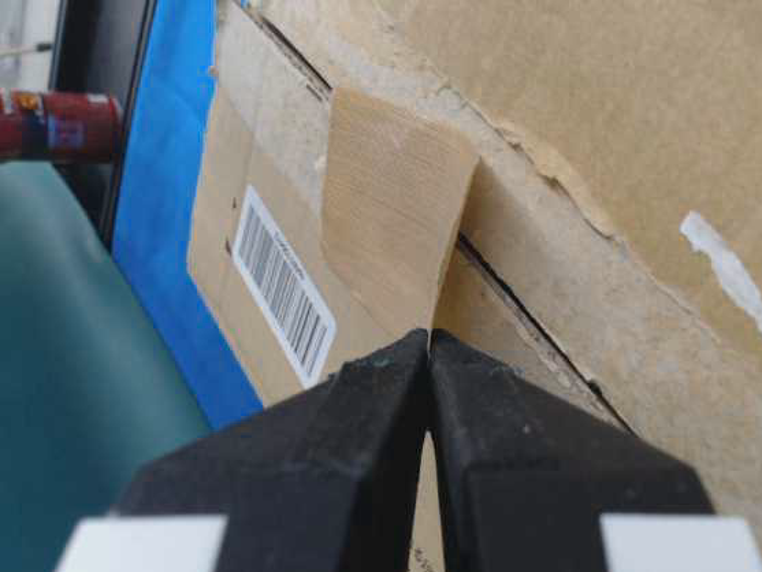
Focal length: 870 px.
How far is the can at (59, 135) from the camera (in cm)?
65.6
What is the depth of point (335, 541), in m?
0.066
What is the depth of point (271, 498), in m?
0.070
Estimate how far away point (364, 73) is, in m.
0.210
